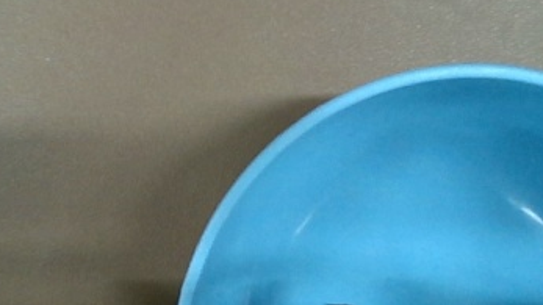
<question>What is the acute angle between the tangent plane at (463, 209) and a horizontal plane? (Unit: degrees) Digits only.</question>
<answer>17</answer>
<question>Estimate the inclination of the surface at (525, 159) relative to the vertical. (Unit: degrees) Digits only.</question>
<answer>35</answer>
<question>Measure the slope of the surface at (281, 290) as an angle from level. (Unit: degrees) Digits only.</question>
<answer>32</answer>
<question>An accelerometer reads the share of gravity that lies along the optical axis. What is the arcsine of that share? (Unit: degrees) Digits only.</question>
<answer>84</answer>
